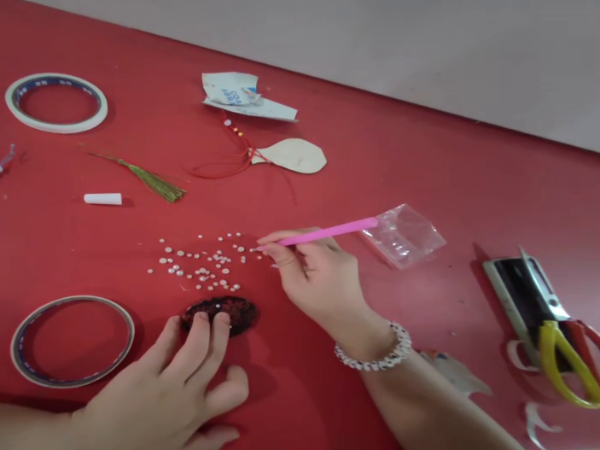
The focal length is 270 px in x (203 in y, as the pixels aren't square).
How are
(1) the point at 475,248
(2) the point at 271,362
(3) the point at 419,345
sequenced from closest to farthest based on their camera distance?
(2) the point at 271,362 → (3) the point at 419,345 → (1) the point at 475,248

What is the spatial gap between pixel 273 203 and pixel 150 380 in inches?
9.64

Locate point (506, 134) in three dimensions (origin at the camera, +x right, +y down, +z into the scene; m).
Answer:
(0.321, -0.196, 0.631)

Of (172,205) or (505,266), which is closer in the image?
(172,205)

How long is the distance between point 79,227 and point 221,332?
17.1cm

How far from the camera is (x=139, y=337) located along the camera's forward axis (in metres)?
0.18

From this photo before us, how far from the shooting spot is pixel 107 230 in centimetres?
20.2

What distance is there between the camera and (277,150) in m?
0.35

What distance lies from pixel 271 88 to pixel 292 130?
0.09m

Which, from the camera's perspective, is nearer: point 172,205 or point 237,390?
point 237,390

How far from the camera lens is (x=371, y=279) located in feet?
1.11

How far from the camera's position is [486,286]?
0.43 m

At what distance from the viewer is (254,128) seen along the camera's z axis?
348 millimetres

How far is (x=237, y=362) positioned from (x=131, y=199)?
21.9 cm

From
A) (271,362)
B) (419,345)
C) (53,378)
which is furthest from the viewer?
(419,345)

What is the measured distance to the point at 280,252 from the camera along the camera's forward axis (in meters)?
0.23

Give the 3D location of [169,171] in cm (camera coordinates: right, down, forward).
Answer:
(-12.9, -7.4, 25.8)

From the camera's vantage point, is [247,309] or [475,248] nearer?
[247,309]

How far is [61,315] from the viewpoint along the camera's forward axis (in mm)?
151

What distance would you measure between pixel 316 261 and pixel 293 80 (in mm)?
369

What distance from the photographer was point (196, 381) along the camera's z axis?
6.13 inches

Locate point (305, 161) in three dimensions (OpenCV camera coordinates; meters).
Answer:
(0.002, -0.101, 0.362)

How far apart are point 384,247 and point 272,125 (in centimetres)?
23.8
